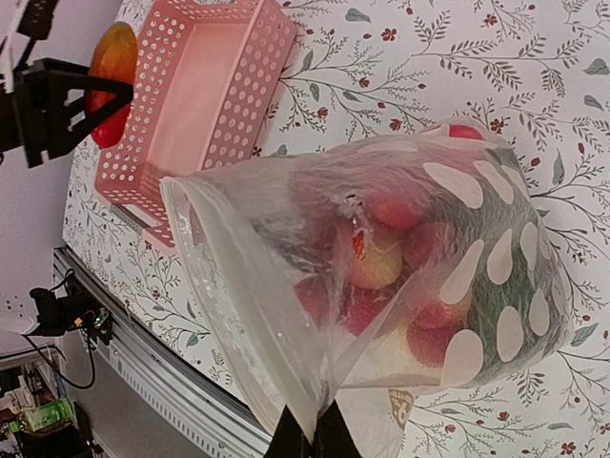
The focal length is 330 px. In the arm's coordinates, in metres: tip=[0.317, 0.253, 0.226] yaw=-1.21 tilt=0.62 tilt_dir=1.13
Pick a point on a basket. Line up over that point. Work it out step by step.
Basket: pixel (211, 61)
Spot straight below the gripper: (413, 279)
Offset right in the picture ≈ -0.242 m
Offset up in the picture ≈ 0.276 m
Picture right, in the arm's axes = (cos(yaw), sin(yaw)) = (cos(-1.21), sin(-1.21)) = (0.353, -0.936)
Picture up, in the arm's axes = (-sin(yaw), cos(yaw)) = (0.936, 0.353)
Move = offset right · picture right + offset up · picture up = -0.242 · (0.353, -0.936) + 0.276 · (0.936, 0.353) = (0.173, 0.324) m
Goal = tip + move = (0.317, 0.253) + (0.173, 0.324) = (0.490, 0.577) m
Distance to move = √(0.173² + 0.324²) = 0.367 m
Lined up before moving (within 0.02 m)? 0.367 ≥ 0.02, so no
